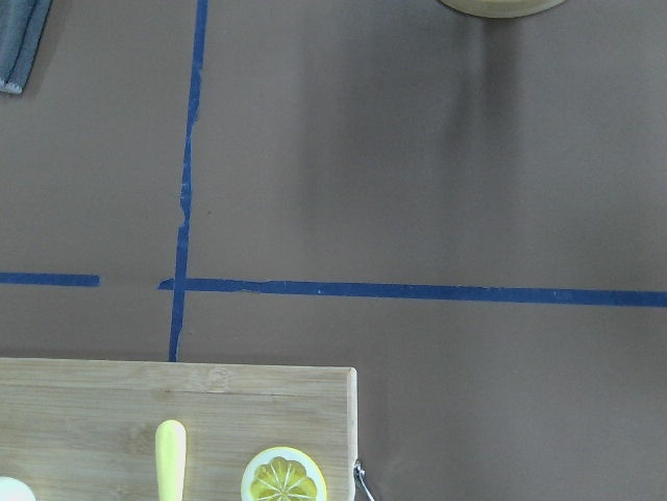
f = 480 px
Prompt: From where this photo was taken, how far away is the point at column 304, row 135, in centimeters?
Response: 37.3cm

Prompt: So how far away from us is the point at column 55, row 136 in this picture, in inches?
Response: 16.5in

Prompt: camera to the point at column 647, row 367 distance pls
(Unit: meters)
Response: 0.308m

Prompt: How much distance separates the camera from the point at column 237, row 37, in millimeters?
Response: 394mm

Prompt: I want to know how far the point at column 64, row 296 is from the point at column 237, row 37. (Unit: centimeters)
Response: 25.8cm

